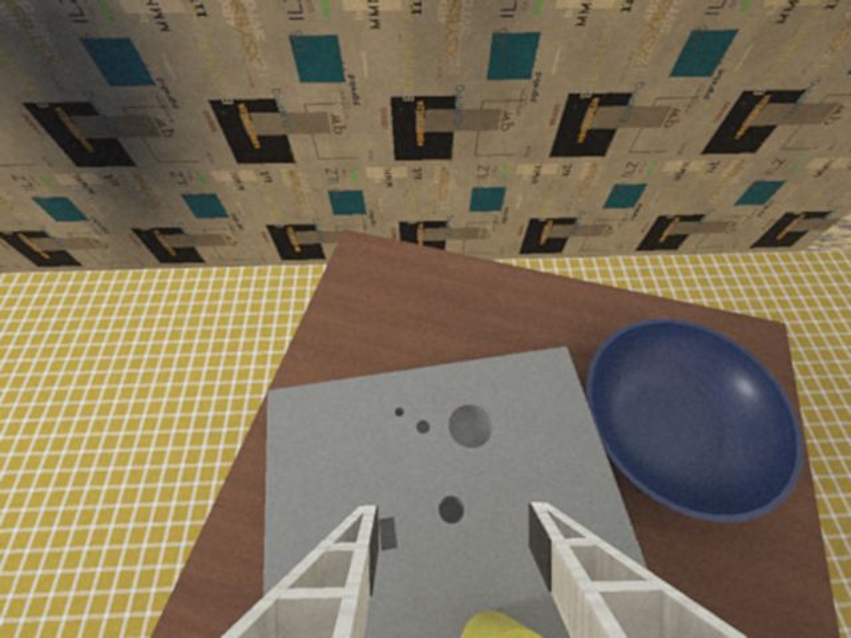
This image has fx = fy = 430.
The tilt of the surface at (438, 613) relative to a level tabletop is 0°.
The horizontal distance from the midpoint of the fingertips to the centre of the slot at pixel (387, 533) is 2.5 cm.
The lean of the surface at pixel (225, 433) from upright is 90°.
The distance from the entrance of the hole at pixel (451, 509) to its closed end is 1.1 cm.
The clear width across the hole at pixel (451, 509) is 1.2 cm.
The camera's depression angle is 60°.
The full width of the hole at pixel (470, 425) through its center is 2.3 cm.
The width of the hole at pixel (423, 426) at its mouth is 0.7 cm.
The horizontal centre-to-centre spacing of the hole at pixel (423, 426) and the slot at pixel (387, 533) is 5.1 cm.
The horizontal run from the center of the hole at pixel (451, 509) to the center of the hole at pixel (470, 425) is 4.1 cm.
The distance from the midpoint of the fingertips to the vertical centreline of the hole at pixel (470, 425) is 5.5 cm.
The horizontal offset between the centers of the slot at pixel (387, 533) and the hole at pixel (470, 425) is 6.4 cm.
